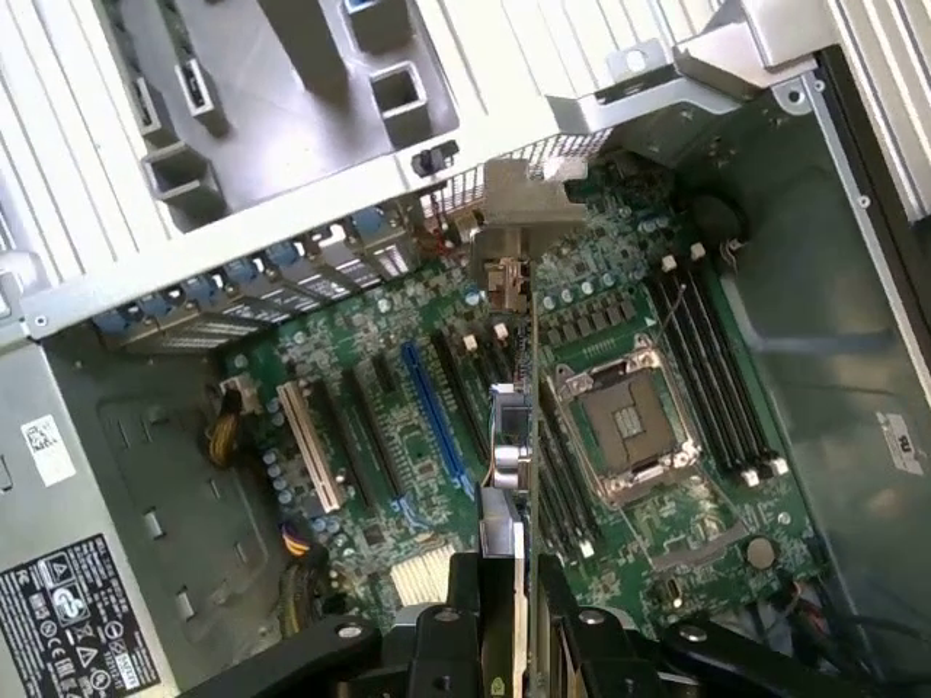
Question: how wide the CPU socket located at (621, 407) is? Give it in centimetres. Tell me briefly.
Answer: roughly 7.6 cm

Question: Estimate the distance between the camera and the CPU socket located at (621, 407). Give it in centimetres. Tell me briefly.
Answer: Estimated at 37.4 cm.

